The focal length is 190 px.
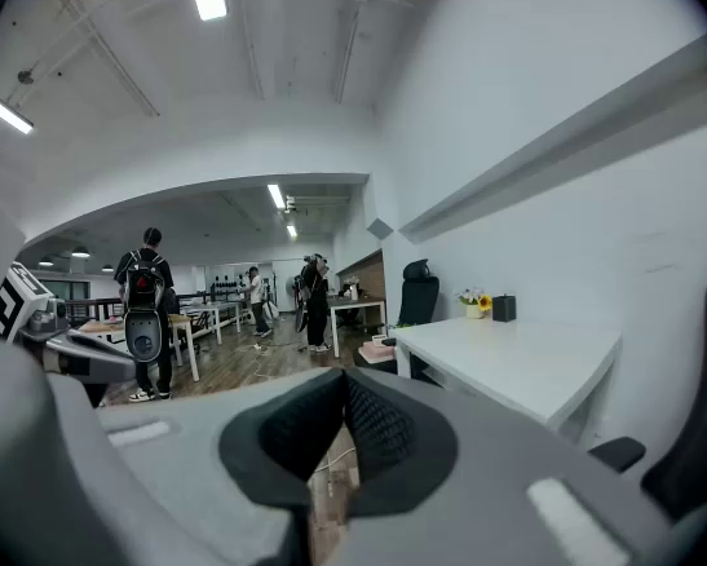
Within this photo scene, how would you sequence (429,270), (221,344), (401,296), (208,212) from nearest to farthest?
(429,270)
(401,296)
(221,344)
(208,212)

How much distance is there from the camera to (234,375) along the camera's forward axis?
213.0cm

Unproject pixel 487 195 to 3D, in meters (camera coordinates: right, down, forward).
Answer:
(0.764, -0.482, 0.921)

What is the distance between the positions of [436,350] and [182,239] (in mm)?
6623

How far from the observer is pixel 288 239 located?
16.921ft

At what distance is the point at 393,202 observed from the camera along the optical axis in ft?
5.972

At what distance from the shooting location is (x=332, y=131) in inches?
71.40

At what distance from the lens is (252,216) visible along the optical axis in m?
4.859

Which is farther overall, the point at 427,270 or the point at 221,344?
the point at 221,344

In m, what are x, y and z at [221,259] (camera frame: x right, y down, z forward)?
(-3.647, -0.634, 4.718)

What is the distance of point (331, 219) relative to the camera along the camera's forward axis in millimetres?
5284

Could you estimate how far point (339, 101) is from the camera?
1.775 m

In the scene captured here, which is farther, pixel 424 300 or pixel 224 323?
pixel 224 323

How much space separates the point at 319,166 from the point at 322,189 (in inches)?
99.61

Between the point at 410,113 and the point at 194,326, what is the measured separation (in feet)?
14.943

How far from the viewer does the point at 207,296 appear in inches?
178.72

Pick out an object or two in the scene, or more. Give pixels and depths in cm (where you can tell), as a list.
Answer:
- small black container [504,308]: 82.6 cm
- white desk [526,361]

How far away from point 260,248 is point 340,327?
3040 mm
